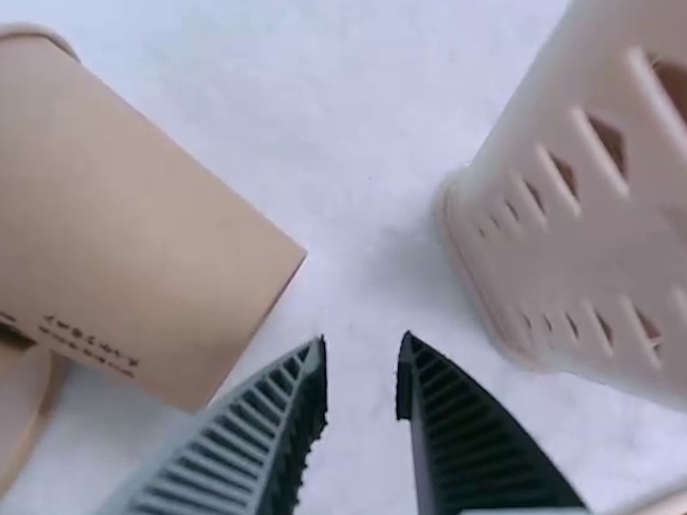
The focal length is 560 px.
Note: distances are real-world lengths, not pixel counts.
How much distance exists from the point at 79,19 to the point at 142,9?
20 mm

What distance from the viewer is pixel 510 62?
0.583 feet

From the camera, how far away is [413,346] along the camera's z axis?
13.2 centimetres

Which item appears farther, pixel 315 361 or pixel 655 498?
pixel 655 498

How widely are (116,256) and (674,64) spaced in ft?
0.345

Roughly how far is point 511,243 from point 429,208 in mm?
49

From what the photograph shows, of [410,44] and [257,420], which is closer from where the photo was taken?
[257,420]

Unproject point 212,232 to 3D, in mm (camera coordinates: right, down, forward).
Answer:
(-30, -6, 128)

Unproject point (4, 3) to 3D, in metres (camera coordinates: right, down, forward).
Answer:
(-0.108, -0.081, 0.177)

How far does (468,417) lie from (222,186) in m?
0.079

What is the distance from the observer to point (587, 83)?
0.076 metres

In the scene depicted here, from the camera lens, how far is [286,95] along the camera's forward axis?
0.177 metres

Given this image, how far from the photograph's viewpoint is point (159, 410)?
0.176 m

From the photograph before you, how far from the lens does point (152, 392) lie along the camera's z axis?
13.3 centimetres

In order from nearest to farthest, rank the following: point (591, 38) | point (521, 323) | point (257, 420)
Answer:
point (591, 38) → point (257, 420) → point (521, 323)

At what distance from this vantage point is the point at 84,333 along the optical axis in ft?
0.405

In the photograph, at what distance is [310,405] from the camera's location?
119 mm

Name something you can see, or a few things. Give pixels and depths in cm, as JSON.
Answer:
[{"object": "basket", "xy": [617, 192], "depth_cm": 8.2}]
